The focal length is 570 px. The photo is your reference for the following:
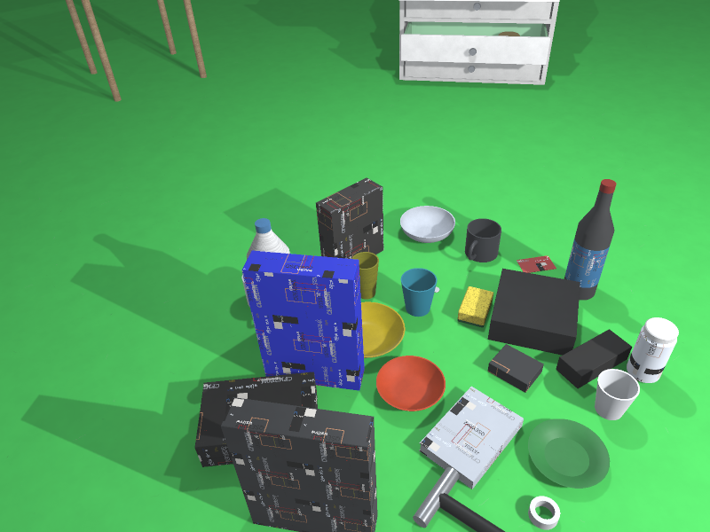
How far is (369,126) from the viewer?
2085 millimetres

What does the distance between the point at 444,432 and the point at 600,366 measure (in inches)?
14.06

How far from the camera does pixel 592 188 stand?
171.1cm

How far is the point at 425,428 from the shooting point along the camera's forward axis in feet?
3.61

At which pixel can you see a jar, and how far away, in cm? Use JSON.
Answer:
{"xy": [652, 349], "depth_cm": 109.6}

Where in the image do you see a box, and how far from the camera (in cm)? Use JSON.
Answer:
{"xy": [593, 358], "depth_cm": 116.2}

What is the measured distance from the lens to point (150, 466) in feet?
3.49

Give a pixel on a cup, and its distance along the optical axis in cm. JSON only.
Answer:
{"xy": [418, 282], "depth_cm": 134.4}

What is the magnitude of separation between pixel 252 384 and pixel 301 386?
0.10 metres

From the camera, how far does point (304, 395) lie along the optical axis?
1093 millimetres

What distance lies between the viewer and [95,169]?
192.8cm

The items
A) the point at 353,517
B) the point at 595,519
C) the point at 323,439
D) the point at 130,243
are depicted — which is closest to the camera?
the point at 323,439

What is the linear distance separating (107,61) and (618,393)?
215.8 cm

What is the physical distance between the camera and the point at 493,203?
1.67 metres

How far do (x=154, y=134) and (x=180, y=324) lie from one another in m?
1.04

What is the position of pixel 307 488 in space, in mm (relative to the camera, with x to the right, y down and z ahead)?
(-71, 335, 856)

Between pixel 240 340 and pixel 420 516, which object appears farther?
pixel 240 340

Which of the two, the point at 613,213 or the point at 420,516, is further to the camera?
the point at 613,213

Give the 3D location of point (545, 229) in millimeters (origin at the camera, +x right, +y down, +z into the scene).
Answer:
(523, -101, 1567)

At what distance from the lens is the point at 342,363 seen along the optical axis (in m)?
1.13

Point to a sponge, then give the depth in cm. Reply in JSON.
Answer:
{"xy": [475, 307], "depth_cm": 130.2}
